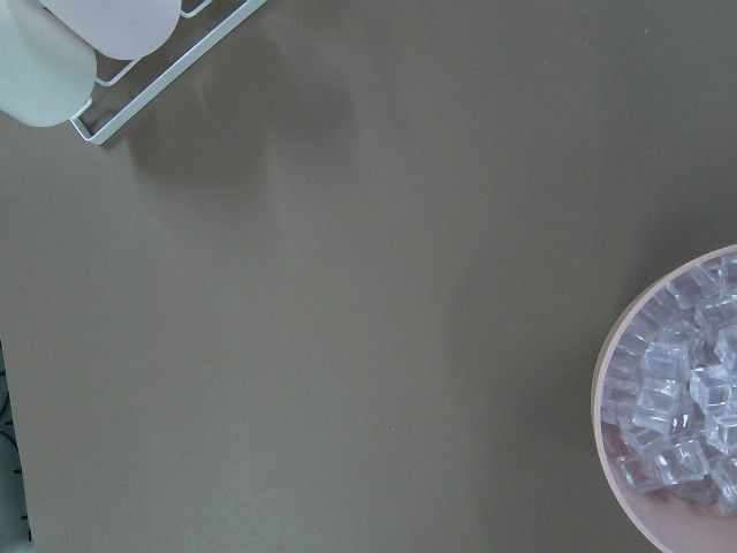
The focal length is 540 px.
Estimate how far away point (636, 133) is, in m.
0.394
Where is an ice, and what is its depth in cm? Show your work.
Position in the image: (682, 463)
Opposite edges: (660, 471), (705, 456)
Size in pixels = √((705 − 660)² + (471 − 456)²) = 47 px
True size ≈ 3.1 cm
Distance from the camera = focal length × true size ÷ size in pixels = 540 × 3.1 ÷ 47 = 35.6 cm
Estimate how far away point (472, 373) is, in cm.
41.3
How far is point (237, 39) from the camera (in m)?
0.438
